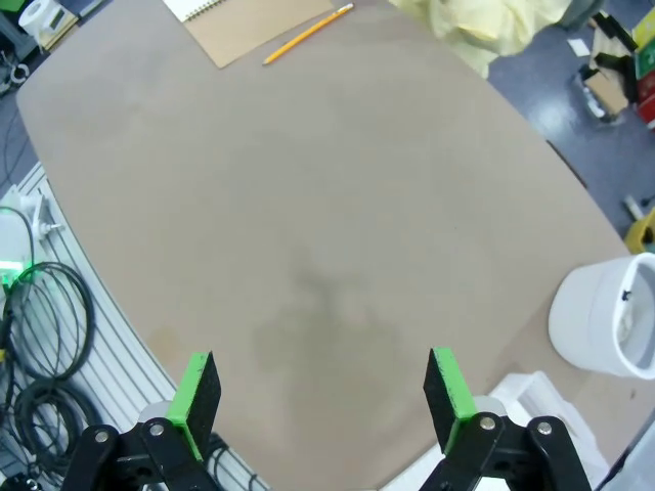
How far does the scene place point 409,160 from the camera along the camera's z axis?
457 mm

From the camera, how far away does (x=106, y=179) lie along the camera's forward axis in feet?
1.502

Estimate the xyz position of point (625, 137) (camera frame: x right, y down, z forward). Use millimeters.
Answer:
(1586, -619, 1447)

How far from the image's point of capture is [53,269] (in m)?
0.577

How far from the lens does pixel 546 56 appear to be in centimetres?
151.9

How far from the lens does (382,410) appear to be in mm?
412

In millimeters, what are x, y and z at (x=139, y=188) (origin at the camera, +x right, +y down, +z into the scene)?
(-254, -88, 455)

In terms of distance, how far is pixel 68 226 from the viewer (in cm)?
59.9

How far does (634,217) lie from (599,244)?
1.436 meters

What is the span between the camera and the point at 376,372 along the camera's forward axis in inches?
16.49

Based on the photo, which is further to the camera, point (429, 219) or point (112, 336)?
point (112, 336)

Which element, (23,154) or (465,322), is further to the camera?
(23,154)

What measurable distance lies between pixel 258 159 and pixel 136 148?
184 millimetres

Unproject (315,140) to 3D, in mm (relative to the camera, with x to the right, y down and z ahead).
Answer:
(-15, -145, 461)

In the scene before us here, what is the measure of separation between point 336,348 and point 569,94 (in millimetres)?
1859

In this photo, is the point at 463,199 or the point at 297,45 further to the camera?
the point at 297,45

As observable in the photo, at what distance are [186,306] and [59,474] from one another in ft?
1.665

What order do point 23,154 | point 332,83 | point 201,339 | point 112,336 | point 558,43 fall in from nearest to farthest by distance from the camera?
point 201,339, point 332,83, point 112,336, point 23,154, point 558,43

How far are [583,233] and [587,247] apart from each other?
0.020m

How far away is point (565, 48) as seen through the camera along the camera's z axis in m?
1.535

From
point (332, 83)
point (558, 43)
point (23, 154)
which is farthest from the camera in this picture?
point (558, 43)

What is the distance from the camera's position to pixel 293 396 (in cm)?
41.6

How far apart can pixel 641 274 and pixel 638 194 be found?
1.614 metres
